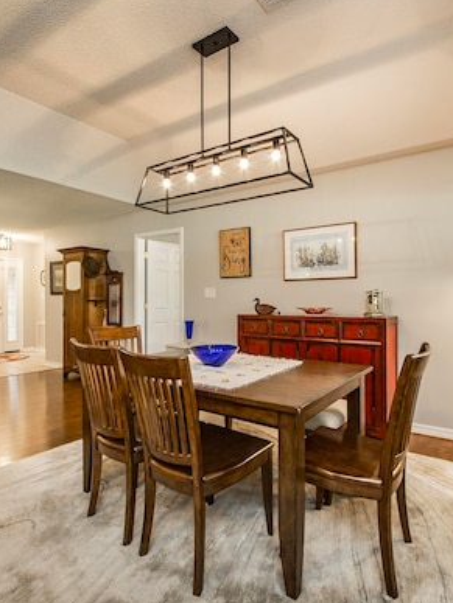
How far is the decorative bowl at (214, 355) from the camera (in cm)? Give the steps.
Opposite edges: (190, 350), (237, 349)
Real size ≈ 28.6 cm
Apparent size = √((237 − 190)² + (350 − 349)²) = 47 px
Focal length ≈ 370 px
Distance from the camera = focal length × real size ÷ apparent size = 370 × 28.6 ÷ 47 = 225.1 cm
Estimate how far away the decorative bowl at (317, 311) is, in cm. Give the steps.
Opposite edges: (299, 309), (331, 309)
Real size ≈ 30.3 cm
Apparent size = 331 − 299 = 32 px
Distance from the camera = focal length × real size ÷ apparent size = 370 × 30.3 ÷ 32 = 350.3 cm
